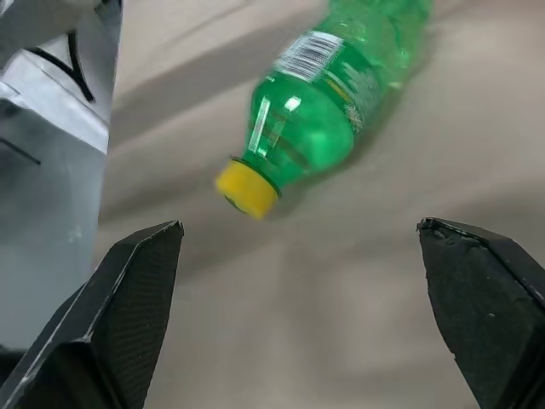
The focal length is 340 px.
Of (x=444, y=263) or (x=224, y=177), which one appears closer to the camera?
(x=444, y=263)

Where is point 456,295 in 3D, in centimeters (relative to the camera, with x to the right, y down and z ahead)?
(4.5, 2.2, 8.0)

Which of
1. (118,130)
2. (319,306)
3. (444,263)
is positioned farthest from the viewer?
(118,130)

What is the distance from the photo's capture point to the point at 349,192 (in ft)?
0.569

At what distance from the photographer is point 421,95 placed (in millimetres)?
186

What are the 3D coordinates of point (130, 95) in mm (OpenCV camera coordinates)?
(-127, -101, 309)

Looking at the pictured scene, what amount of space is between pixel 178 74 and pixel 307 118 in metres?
0.187

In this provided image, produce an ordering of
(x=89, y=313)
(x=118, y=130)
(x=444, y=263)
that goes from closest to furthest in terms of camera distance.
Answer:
(x=89, y=313) < (x=444, y=263) < (x=118, y=130)

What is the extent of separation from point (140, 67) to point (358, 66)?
24.8 centimetres

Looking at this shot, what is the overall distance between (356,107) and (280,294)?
94 mm

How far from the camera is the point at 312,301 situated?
0.147 meters

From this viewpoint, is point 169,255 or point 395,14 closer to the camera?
point 169,255

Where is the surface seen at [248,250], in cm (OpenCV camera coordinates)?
(-1.0, 2.4, 17.3)

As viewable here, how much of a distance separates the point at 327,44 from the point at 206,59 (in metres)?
0.161

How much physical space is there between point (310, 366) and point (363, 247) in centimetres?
5.6

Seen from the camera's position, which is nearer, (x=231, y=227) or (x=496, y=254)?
(x=496, y=254)

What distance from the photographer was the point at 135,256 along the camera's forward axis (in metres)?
0.071

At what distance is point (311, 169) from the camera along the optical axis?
0.165 m

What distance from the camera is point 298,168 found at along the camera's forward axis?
162mm

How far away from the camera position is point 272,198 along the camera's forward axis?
161 millimetres

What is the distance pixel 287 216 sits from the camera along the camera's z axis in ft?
0.586

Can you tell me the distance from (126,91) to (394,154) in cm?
25.7

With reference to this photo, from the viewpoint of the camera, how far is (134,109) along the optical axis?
29.5 centimetres
